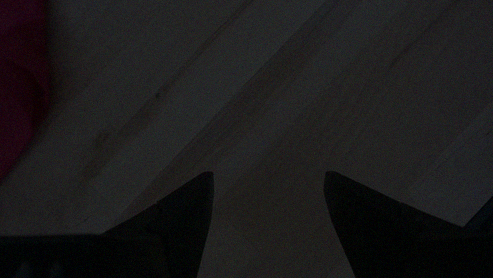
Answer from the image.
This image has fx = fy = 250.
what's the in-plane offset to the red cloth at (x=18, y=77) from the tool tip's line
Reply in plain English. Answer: The offset is 17.6 cm to the left and 3.8 cm up.
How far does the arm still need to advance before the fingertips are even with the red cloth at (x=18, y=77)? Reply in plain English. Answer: 8.5 cm or so.
